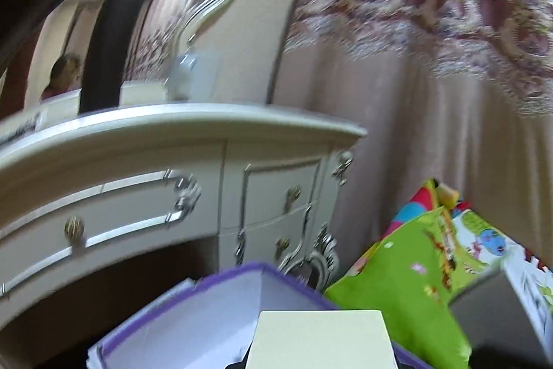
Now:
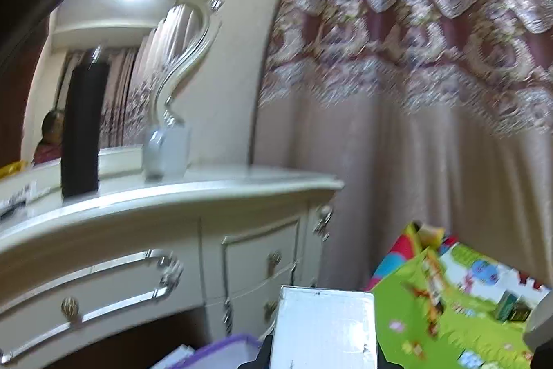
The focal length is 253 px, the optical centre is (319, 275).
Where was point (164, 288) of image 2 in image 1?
[179, 212]
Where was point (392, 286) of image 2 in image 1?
[414, 232]
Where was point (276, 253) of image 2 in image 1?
[296, 189]
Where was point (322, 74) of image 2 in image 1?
[353, 28]
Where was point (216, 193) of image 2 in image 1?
[247, 116]
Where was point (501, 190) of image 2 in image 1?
[518, 166]
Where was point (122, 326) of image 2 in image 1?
[128, 252]
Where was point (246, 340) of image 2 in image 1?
[263, 269]
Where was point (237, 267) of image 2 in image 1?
[256, 197]
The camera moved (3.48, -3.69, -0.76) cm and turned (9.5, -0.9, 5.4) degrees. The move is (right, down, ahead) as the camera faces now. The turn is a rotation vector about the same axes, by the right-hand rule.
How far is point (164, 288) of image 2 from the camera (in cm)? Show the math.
Match in image 1: (179, 212)
Lens distortion: too large to triangulate
Estimated depth ≈ 33.3 cm
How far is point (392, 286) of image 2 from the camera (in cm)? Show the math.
Match in image 1: (414, 232)
Lens distortion: too large to triangulate
Estimated depth ≈ 38.2 cm
